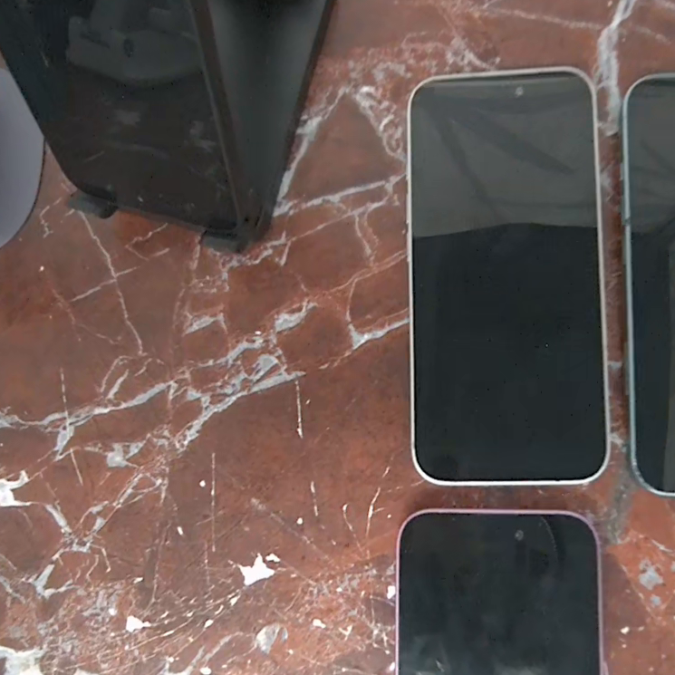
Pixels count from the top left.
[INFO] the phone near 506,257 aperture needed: 7.1cm
